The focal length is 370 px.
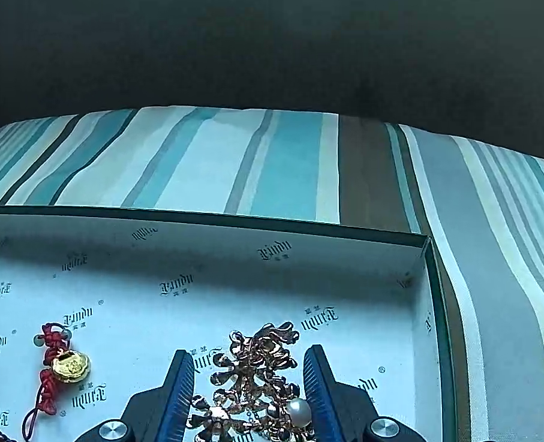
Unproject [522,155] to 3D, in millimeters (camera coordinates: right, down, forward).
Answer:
(274, -82, 331)

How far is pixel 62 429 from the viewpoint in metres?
0.128

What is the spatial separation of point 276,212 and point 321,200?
0.123 feet

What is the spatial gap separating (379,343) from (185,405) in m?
0.103

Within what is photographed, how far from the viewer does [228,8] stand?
49.2 centimetres

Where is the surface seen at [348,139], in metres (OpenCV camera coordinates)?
(0.070, -0.076, 0.327)

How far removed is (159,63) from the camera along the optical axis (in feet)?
1.850

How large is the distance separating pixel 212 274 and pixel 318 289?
0.057m

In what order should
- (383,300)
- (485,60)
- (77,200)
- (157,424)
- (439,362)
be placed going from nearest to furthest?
(157,424), (439,362), (383,300), (77,200), (485,60)

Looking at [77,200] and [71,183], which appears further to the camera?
[71,183]

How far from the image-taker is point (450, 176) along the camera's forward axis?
0.293m

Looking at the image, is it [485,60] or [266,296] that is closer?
[266,296]

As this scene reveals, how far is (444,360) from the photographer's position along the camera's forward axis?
0.126 meters

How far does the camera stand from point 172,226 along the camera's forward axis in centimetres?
18.6

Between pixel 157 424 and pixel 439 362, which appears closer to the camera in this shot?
pixel 157 424

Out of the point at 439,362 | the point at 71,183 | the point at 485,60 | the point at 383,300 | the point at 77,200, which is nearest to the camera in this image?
the point at 439,362

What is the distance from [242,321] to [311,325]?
0.034 metres

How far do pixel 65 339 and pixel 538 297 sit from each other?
27.6 centimetres

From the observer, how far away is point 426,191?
0.908 ft

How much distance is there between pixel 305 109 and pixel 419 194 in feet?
1.208

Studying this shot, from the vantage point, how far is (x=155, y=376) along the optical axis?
15.1cm

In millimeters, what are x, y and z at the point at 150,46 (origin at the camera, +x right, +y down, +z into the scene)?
(-196, -300, 544)

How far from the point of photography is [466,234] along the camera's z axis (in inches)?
9.39
